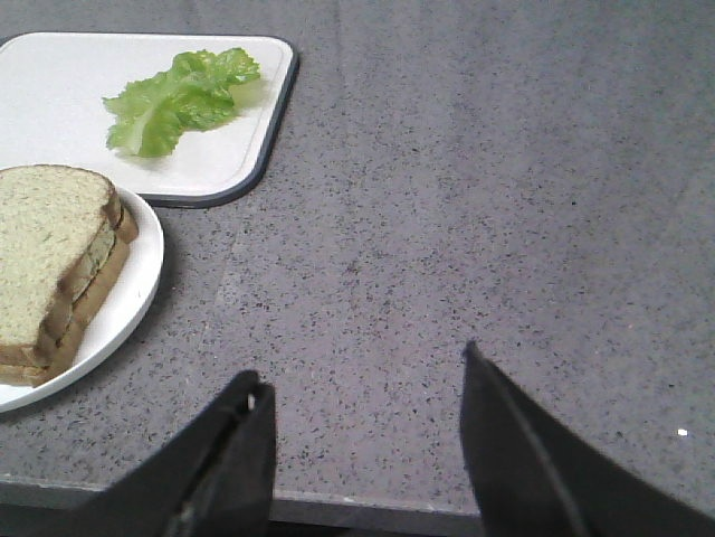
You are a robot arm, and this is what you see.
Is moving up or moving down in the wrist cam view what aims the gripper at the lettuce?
Up.
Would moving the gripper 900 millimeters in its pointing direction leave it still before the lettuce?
No.
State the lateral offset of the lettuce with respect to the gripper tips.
Left by 147 millimeters.
